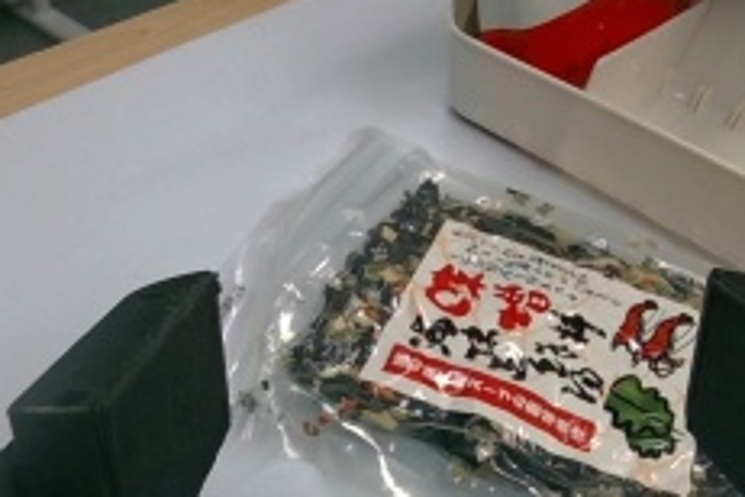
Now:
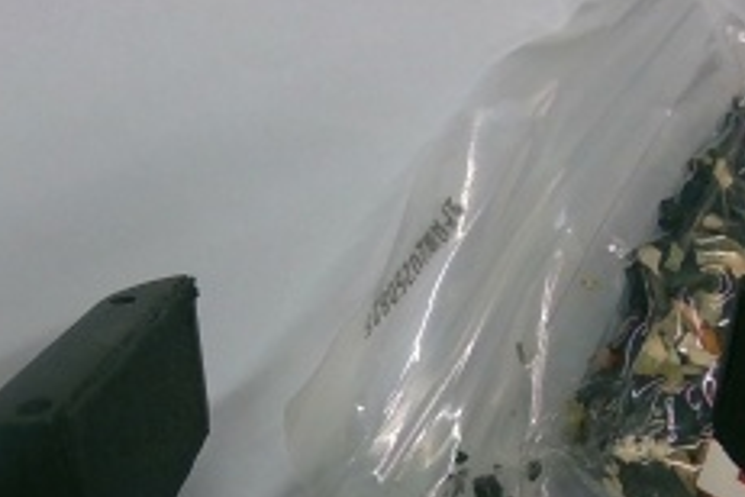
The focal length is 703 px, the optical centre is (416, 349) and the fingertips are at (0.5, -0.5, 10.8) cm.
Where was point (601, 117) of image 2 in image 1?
[318, 224]
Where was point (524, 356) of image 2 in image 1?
[266, 341]
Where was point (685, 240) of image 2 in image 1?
[359, 270]
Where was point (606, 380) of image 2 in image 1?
[306, 342]
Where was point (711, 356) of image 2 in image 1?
[373, 321]
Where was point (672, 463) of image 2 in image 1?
[347, 371]
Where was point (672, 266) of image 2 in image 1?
[350, 284]
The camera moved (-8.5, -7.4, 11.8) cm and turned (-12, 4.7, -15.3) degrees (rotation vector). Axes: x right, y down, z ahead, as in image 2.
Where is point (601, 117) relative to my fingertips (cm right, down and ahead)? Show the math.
Match in image 1: (318, 224)
Lens distortion: small
With the camera's turn undone = (318, 224) rotated by (12, -4.7, 15.3) degrees = (311, 31)
Shift in x = 311 - 601 = -290 px
Pixels from centre = 311 - 416 = -105 px
Depth = (focal length × move right - pixels from centre × move ahead) / shift = (703 × (-8.5) - (-105) × 11.8) / (-290) = (-5975.5 - (-1239)) / (-290) = -4736.5 / (-290) = 16.3 cm
Right of the camera = (x - centre x) × depth / focal length = (601 - 416) × 16.3 / 703 = 4.3 cm
Down from the camera = (y - centre y) × depth / focal length = (117 - 349) × 16.3 / 703 = -5.4 cm
From the fingertips = (right, down, depth) - fingertips = (4.3, -5.4, 16.3) - (0.5, -0.5, 10.8) = (3.8, -4.9, 5.5) cm
Between the fingers? no
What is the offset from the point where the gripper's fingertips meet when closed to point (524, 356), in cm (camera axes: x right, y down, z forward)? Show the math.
Match in image 1: (266, 341)
Lens distortion: small
With the camera's turn undone = (266, 341) rotated by (12, -4.7, 15.3) degrees = (227, 141)
Shift in x = 227 - 524 = -297 px
Pixels from centre = 227 - 416 = -189 px
Depth = (focal length × move right - pixels from centre × move ahead) / shift = (703 × (-8.5) - (-189) × 11.8) / (-297) = (-5975.5 - (-2230.2)) / (-297) = -3745.3 / (-297) = 12.6 cm
Right of the camera = (x - centre x) × depth / focal length = (524 - 416) × 12.6 / 703 = 1.9 cm
Down from the camera = (y - centre y) × depth / focal length = (356 - 349) × 12.6 / 703 = 0.1 cm
From the fingertips = (right, down, depth) - fingertips = (1.9, 0.1, 12.6) - (0.5, -0.5, 10.8) = (1.4, 0.6, 1.8) cm
Between the fingers? no
